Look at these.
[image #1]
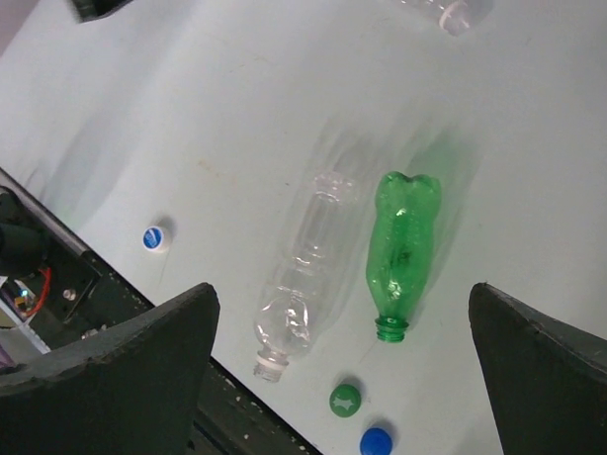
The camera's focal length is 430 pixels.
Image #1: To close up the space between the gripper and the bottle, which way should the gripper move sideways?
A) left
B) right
B

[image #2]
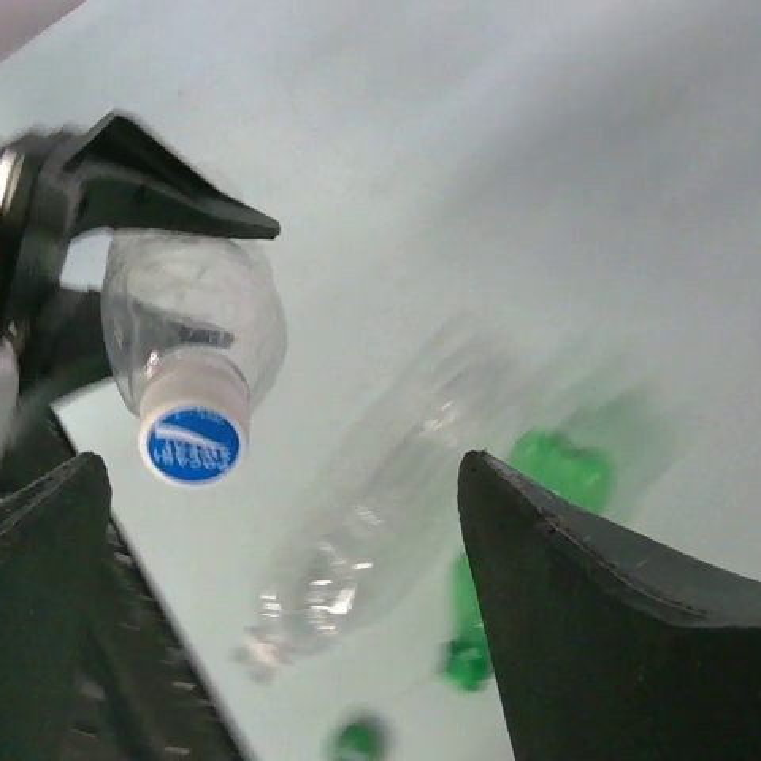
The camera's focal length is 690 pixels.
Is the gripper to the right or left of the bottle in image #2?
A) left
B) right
B

